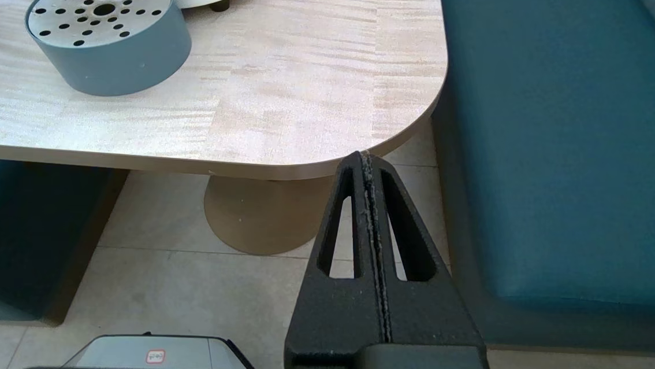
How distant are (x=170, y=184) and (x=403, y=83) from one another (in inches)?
38.34

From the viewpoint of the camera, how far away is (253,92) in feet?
1.065

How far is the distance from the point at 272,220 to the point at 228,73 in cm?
72.7

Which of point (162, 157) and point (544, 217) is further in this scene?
point (544, 217)

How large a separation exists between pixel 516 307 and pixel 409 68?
0.471 m

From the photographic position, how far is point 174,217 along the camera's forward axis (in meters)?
1.067

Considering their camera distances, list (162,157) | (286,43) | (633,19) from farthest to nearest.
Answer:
(633,19) → (286,43) → (162,157)

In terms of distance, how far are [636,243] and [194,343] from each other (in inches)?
30.41

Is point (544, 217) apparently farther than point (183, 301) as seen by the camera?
No

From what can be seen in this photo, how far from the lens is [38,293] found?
0.820m

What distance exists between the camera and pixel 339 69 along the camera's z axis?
33.3 centimetres

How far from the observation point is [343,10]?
1.238 feet

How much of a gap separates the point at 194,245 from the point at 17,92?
73.4 cm

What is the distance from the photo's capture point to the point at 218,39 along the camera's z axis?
0.367m

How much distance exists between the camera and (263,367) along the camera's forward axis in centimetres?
86.3

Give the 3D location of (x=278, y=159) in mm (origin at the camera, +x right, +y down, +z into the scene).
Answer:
(-38, -19, 287)

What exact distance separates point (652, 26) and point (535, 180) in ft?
1.786

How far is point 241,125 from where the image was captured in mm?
305

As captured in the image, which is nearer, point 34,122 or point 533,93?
point 34,122

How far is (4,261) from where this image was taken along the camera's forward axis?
28.49 inches

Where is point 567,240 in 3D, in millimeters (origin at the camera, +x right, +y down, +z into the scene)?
(383, 89, 588)

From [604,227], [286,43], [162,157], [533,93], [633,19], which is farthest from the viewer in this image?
[633,19]

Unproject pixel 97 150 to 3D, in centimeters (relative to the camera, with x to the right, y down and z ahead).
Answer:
(-18.3, -2.7, 29.6)
